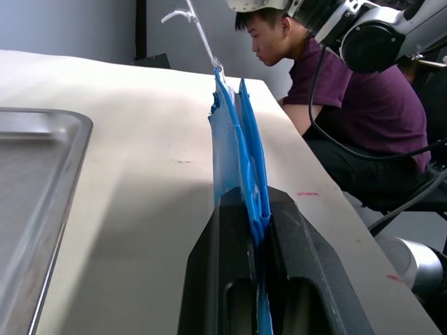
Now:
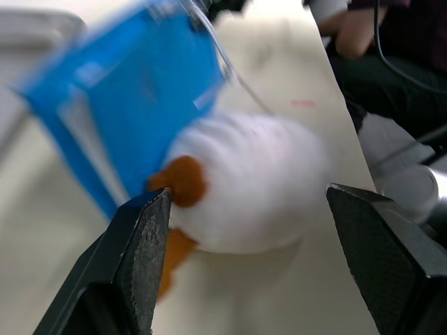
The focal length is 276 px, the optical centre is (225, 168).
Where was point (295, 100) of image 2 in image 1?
[301, 193]
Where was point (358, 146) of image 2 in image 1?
[370, 237]
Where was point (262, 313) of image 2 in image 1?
out of view
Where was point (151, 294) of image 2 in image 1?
on the gripper
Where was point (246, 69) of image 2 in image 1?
hidden
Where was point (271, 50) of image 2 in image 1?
hidden
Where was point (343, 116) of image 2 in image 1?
[347, 207]
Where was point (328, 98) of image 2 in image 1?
[328, 189]
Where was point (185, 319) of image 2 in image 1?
out of view
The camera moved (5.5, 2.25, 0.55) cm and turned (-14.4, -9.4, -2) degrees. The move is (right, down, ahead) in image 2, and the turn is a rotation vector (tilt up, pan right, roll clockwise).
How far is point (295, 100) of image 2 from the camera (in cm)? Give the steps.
Same point in image 1: (301, 193)
Lens distortion: small
Corrected for the turn = (301, 193) rotated by (14.4, 9.4, 2) degrees = (354, 126)
Disparity in x = 354 - 295 = 59 px
Pixels from centre = 354 - 225 = 129 px
Depth = (focal length * move right - pixels from centre * move ahead) / disparity = (276 * 5.5 - 129 * 0.55) / 59 = (1518 - 70.95) / 59 = 1447.05 / 59 = 24.5 cm
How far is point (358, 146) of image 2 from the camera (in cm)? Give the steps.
Same point in image 1: (370, 237)
Lens distortion: small
Corrected for the turn = (370, 237) rotated by (14.4, 9.4, 2) degrees = (426, 176)
Disparity in x = 426 - 358 = 68 px
Pixels from centre = 426 - 225 = 201 px
Depth = (focal length * move right - pixels from centre * move ahead) / disparity = (276 * 5.5 - 201 * 0.55) / 68 = (1518 - 110.55) / 68 = 1407.45 / 68 = 20.7 cm
